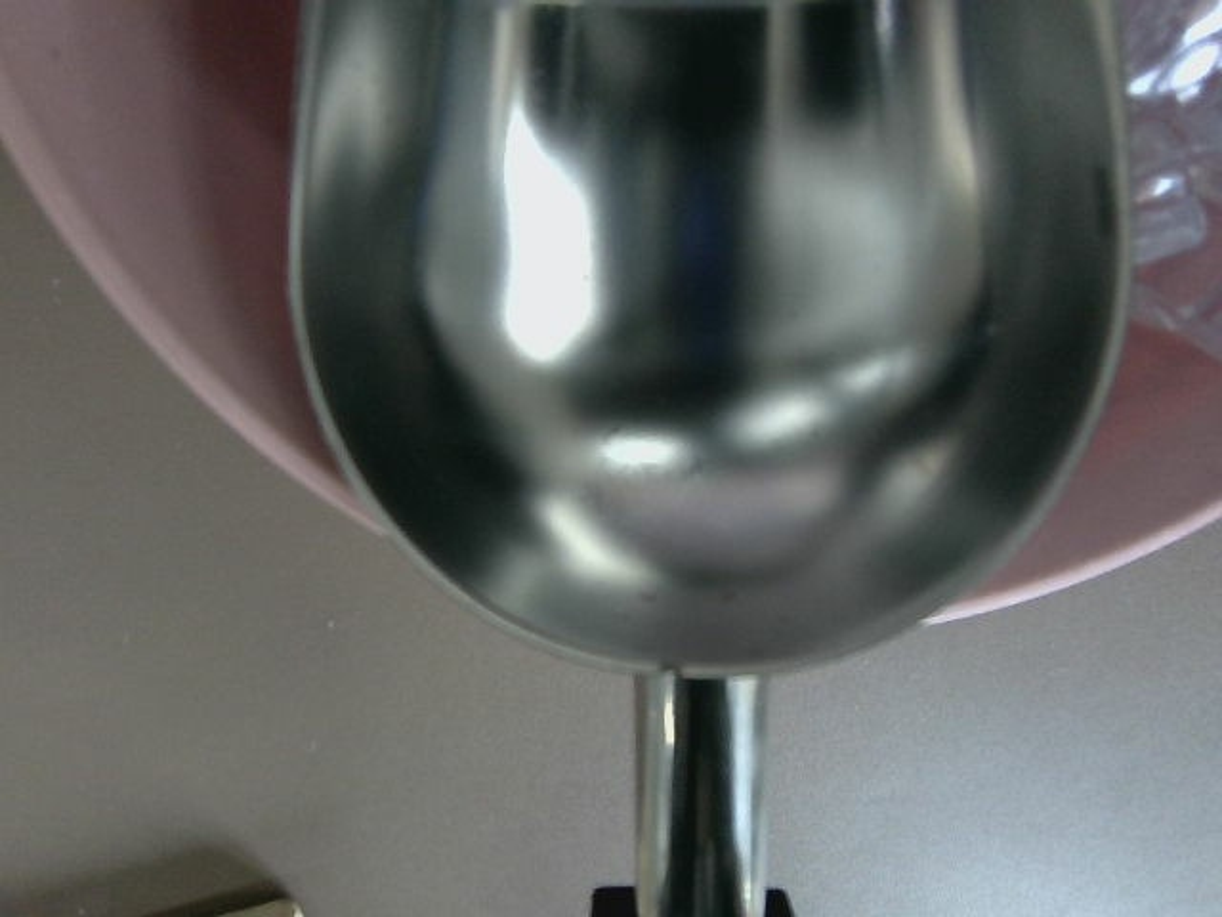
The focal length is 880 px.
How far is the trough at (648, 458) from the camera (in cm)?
12.5
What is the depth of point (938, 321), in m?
0.12
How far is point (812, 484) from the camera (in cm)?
12.5
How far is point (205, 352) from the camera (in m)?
0.11
